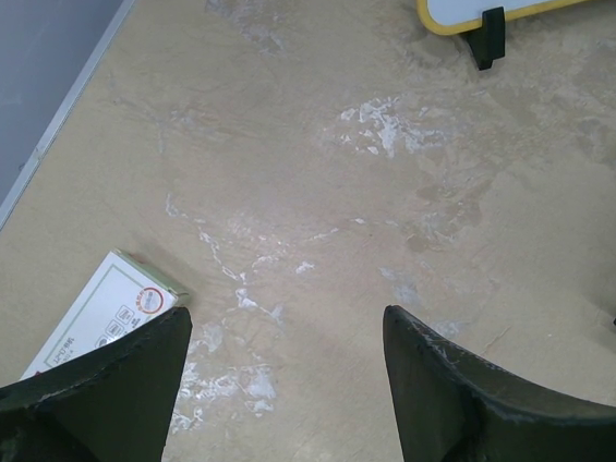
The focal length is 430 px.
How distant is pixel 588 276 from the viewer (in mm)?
292

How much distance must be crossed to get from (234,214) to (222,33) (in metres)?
0.14

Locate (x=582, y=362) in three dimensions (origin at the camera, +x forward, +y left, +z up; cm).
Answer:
(28.6, -18.9, -9.0)

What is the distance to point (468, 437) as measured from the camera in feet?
0.24

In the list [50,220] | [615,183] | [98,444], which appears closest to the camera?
[98,444]

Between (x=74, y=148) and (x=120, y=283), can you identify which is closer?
(x=120, y=283)

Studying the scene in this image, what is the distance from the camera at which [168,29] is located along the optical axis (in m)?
0.33

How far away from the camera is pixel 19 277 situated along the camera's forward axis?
317 mm

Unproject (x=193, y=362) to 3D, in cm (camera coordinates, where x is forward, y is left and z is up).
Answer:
(30.2, 8.2, -9.5)

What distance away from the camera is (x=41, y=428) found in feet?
0.20

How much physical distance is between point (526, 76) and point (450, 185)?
0.323ft

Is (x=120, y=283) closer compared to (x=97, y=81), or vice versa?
(x=120, y=283)

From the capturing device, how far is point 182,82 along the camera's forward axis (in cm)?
32.6

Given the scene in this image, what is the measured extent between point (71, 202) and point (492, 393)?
1.084 feet

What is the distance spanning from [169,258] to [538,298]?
264 mm

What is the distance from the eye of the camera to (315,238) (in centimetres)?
30.6

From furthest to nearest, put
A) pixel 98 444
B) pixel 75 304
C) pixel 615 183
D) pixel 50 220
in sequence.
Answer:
pixel 50 220
pixel 615 183
pixel 75 304
pixel 98 444

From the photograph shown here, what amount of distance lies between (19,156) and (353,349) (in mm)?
302

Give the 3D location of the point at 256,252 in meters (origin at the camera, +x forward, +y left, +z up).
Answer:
(0.308, 0.037, -0.016)

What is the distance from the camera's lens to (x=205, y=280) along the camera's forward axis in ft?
1.01

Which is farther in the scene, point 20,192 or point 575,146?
point 20,192

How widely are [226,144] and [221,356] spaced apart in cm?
15.6

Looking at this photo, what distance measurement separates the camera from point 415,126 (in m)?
0.31
